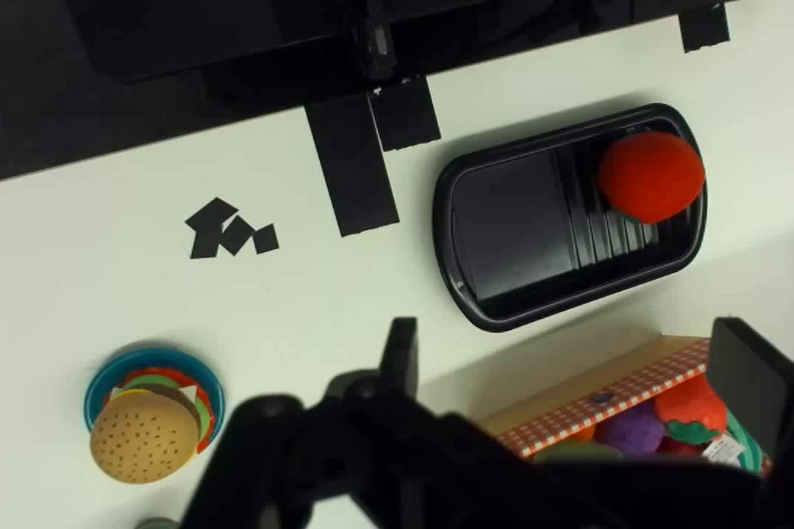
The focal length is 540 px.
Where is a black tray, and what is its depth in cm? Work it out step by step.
Pixel: (540, 252)
Edges: (548, 132), (594, 299)
Span in pixels = sqrt((594 - 548)^2 + (299 - 132)^2) = 173 px
Real span: about 15.4 cm
Depth = focal length * real span / span in pixels = 540 * 15.4 / 173 = 48.1 cm
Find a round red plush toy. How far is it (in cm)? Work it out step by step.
Pixel: (651, 173)
Edges: (627, 137), (675, 215)
Span in pixels = sqrt((675 - 627)^2 + (215 - 137)^2) = 92 px
Real span: about 7.6 cm
Depth = focal length * real span / span in pixels = 540 * 7.6 / 92 = 44.6 cm
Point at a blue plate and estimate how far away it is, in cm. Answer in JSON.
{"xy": [158, 357], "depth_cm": 42.4}
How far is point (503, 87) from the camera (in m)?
0.46
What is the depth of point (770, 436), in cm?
12.8
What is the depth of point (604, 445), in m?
0.46
